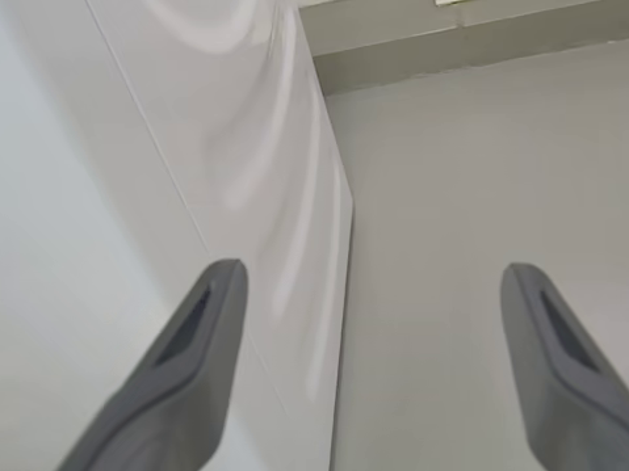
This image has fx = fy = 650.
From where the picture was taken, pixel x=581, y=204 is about 648 millimetres away.
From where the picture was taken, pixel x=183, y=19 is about 334 millimetres away.
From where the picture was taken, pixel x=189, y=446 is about 84 millimetres away.
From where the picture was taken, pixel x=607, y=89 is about 780 millimetres away.
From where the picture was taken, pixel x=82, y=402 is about 348 millimetres away.
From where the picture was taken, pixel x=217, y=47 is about 376 millimetres away.
